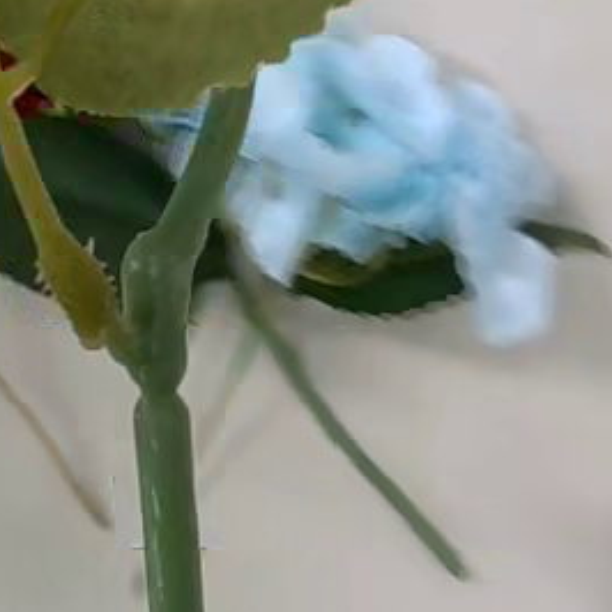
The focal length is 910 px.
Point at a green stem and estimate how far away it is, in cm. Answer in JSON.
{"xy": [247, 288], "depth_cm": 38.7}
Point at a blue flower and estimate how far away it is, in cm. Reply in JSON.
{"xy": [360, 150], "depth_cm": 28.2}
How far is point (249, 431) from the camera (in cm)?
39.9
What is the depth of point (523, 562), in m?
0.355
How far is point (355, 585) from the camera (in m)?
0.389
